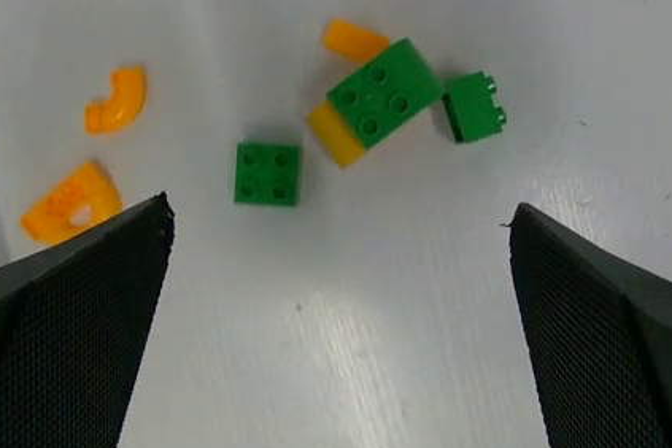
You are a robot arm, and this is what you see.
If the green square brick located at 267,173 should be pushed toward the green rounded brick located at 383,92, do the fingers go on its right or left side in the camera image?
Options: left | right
left
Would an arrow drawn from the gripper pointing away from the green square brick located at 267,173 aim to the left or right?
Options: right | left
right
